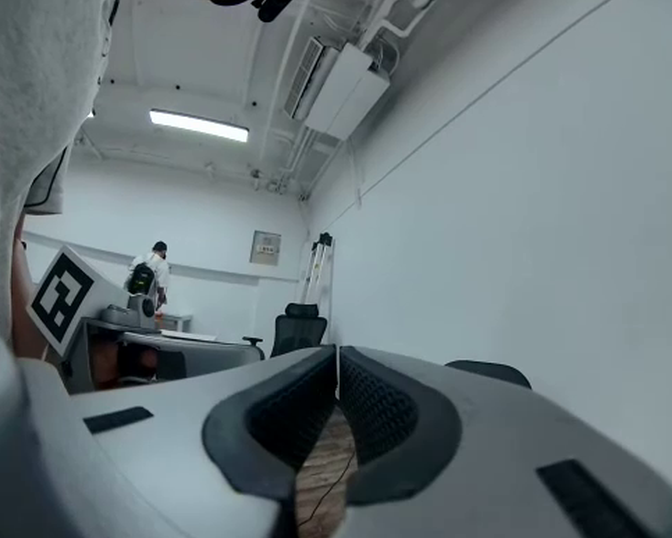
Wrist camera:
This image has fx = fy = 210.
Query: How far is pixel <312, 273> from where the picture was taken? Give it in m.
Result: Somewhere near 2.475 metres.
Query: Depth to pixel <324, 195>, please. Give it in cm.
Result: It's about 308.0 centimetres away.
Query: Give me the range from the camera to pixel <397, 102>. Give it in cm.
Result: 159.6 centimetres, roughly.
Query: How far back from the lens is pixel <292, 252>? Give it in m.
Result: The camera is 3.573 metres from pixel <292, 252>.
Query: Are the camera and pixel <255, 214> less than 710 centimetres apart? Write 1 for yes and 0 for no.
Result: 1
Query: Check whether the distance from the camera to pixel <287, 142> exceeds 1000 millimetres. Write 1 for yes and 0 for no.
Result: 1
